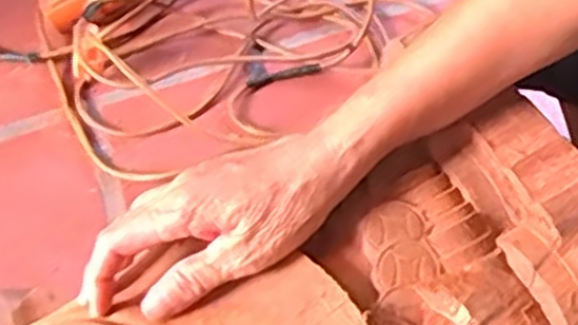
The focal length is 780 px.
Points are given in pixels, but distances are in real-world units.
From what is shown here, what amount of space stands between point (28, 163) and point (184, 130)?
0.144 metres

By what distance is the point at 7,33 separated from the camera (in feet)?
2.906

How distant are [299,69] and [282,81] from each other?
22 millimetres

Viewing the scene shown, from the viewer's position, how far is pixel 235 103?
784 millimetres

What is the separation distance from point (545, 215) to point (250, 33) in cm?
49.8

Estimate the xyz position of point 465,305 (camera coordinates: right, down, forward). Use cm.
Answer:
(8.9, 7.2, 39.4)

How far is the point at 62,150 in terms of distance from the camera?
2.566 feet

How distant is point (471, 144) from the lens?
45.0 cm

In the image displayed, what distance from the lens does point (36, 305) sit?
514 mm

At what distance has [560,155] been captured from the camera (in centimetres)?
42.5

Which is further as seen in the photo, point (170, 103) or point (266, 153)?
point (170, 103)

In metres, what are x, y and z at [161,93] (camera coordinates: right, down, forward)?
(-0.122, -0.069, 0.791)

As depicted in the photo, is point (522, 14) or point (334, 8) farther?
point (334, 8)

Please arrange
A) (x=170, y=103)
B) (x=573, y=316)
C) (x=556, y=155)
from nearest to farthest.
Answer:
1. (x=573, y=316)
2. (x=556, y=155)
3. (x=170, y=103)

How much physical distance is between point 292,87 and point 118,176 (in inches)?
7.18

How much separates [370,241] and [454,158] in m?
0.072

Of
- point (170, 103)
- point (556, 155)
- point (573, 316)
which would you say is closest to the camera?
point (573, 316)

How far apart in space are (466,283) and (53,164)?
486 millimetres

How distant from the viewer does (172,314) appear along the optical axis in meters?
0.430

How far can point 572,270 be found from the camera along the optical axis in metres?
0.387

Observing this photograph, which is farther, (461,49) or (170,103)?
(170,103)

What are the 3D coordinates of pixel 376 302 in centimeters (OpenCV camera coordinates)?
(4.6, 7.2, 41.5)

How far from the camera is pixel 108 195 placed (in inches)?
28.99
